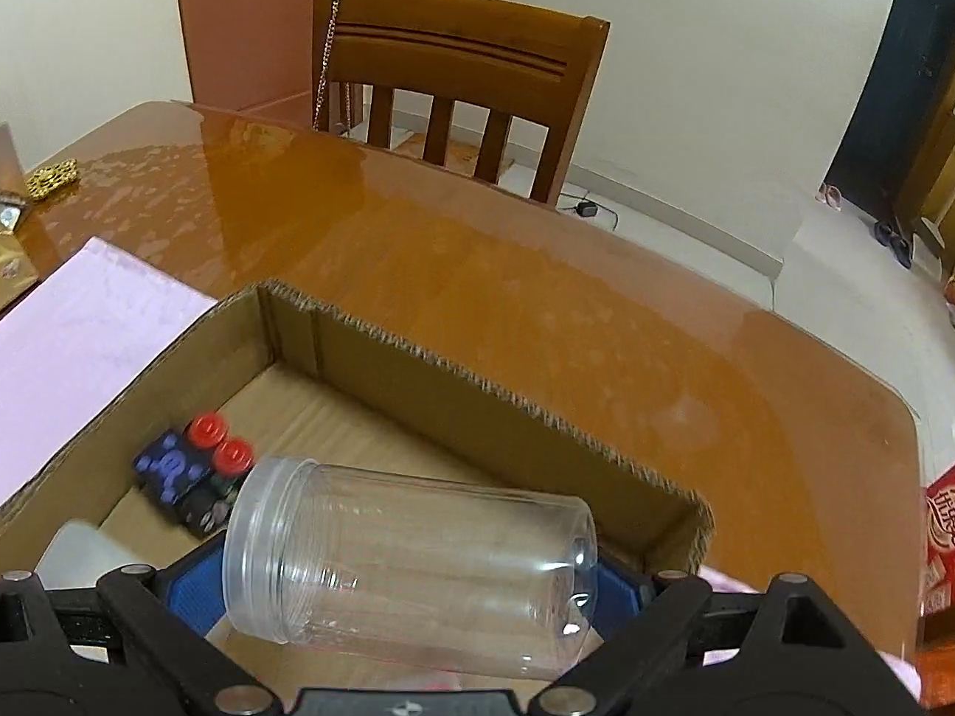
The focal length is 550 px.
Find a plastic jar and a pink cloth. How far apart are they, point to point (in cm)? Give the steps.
Plastic jar: pixel (444, 576), depth: about 12.2 cm
Pink cloth: pixel (75, 343), depth: about 34.2 cm
Difference in the image plane: about 26.4 cm
Depth difference = 34.2 - 12.2 = 22.0 cm
Straight-line distance = sqrt(difference in the image plane^2 + depth difference^2) = sqrt(26.4^2 + 22.0^2) = 34.4 cm
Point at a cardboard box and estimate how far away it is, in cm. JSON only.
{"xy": [300, 379], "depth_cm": 31.6}
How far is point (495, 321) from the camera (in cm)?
36.8
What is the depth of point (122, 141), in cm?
52.8
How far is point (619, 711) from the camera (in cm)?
5.6
